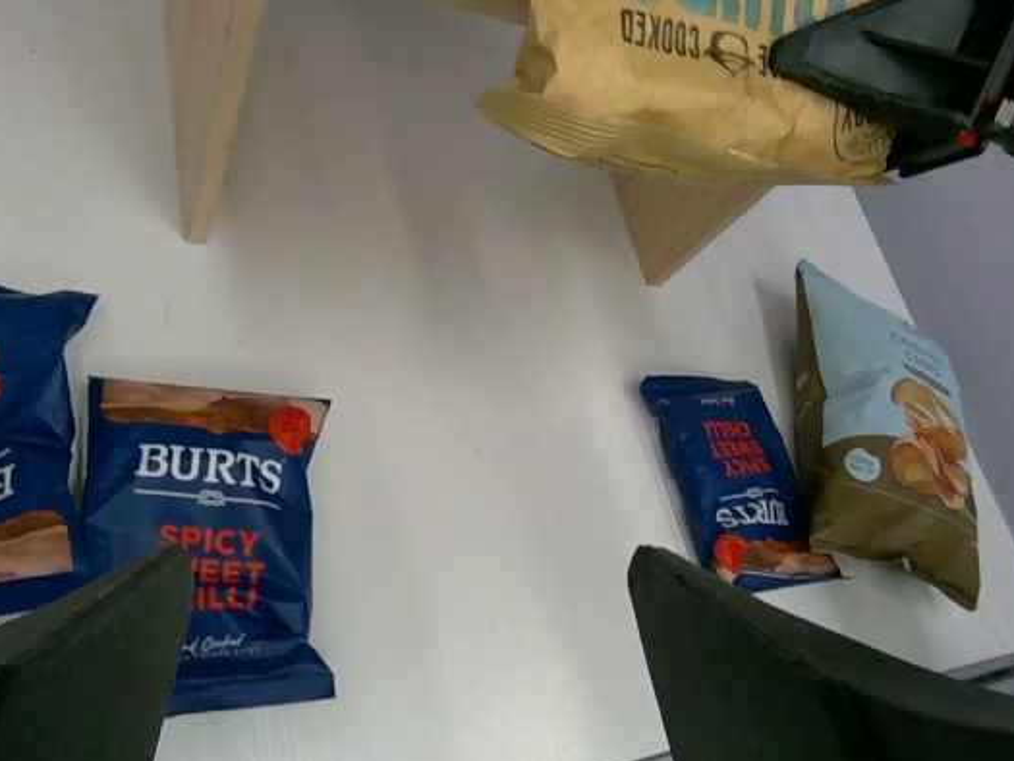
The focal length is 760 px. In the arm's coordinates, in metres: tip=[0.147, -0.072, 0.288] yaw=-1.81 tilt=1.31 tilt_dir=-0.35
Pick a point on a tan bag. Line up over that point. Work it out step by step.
Tan bag: at (657, 85)
Where the gripper would land: (216, 708)
Error right in the image ≈ 0.106 m
Error up in the image ≈ 0.213 m
Image right, in the arm's axes = (cos(yaw), sin(yaw)) = (cos(-1.81), sin(-1.81)) = (-0.237, -0.972)
Image up, in the arm's axes = (-sin(yaw), cos(yaw)) = (0.972, -0.237)
Move = error right × image right + error up × image up = 0.106 × (-0.237, -0.972) + 0.213 × (0.972, -0.237) = (0.182, -0.154) m
New position = tip + move = (0.147, -0.072) + (0.182, -0.154) = (0.329, -0.226) m
Length of the move = √(0.182² + (-0.154)²) = 0.238 m
Lined up before the move (within 0.02 m)? 0.238 ≥ 0.02, so no
